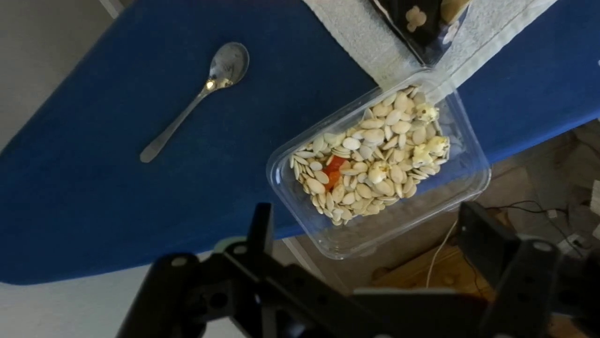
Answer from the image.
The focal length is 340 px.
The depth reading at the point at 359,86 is 13.9 in.
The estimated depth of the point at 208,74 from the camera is 13.9 in.
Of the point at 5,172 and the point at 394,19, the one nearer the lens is the point at 394,19.
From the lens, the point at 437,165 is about 13.8 in away.
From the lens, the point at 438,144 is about 13.0 in away.
